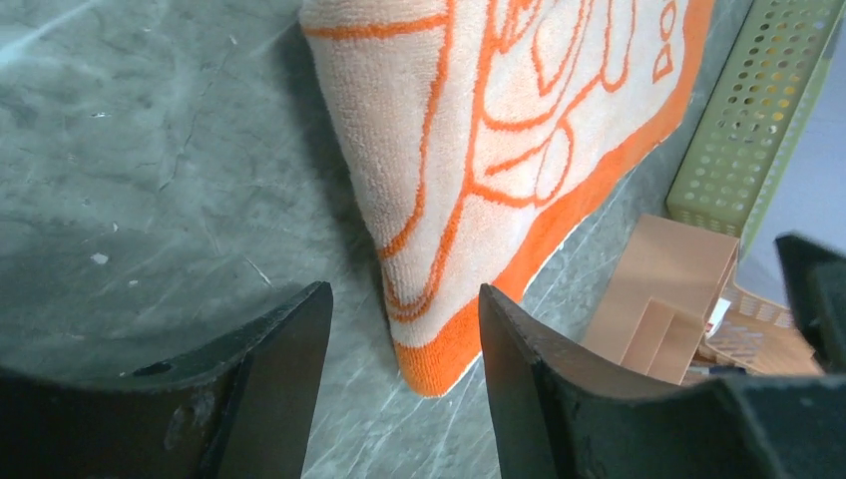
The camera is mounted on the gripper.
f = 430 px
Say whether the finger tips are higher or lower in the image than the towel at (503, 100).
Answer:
lower
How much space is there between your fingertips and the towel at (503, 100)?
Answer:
roughly 86 millimeters
